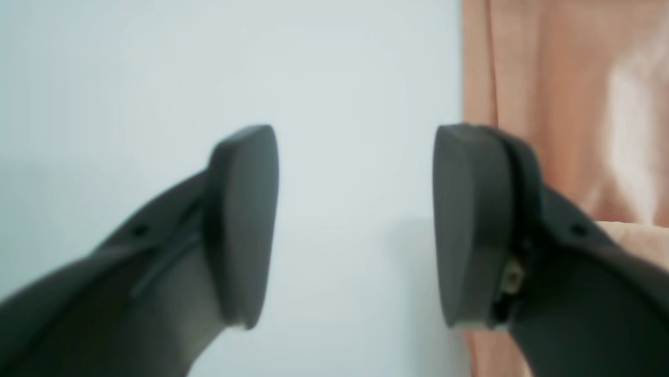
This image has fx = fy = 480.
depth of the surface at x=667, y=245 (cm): 20.0
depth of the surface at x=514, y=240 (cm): 8.3
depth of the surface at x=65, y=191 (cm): 25.1
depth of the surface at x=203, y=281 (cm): 8.9
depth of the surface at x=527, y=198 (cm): 8.2
